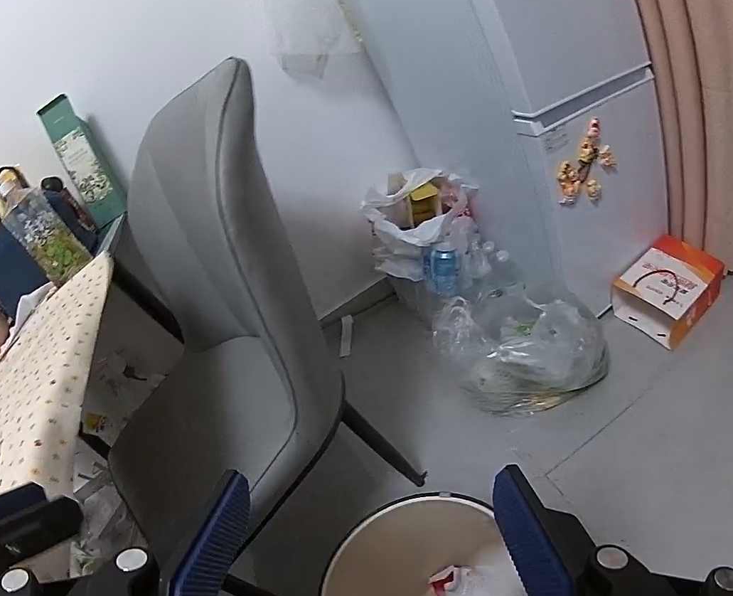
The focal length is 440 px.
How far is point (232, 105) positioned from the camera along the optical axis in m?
0.45

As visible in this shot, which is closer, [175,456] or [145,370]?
[175,456]

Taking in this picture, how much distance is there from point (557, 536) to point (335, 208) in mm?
1198

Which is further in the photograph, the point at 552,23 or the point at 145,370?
the point at 145,370

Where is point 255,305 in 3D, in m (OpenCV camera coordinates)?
(-0.127, 0.007, 0.493)

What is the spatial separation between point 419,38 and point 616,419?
903 millimetres

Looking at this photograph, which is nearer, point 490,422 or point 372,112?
point 490,422

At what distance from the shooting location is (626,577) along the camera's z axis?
0.06m

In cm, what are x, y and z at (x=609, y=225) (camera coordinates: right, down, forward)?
(54.6, -18.1, 87.6)

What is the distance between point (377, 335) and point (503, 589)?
904 mm

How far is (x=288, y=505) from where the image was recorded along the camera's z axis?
989mm

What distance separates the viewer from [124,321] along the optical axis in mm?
1140

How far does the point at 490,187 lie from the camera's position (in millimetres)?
962

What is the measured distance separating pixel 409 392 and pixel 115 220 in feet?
2.83

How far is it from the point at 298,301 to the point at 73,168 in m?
0.75

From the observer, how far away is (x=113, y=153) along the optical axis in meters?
0.93

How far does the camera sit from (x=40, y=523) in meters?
0.12

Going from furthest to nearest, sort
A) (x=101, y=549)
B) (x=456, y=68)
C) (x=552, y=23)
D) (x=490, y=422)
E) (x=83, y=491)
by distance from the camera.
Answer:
(x=83, y=491) > (x=101, y=549) > (x=490, y=422) > (x=456, y=68) > (x=552, y=23)

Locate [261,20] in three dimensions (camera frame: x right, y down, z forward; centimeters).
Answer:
(-25.8, -71.1, 92.2)

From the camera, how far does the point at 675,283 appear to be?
2.830 feet

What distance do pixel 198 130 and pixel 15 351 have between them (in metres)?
0.46

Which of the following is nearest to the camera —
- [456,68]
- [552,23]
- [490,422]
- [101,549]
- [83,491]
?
[552,23]

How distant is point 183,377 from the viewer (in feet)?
2.65
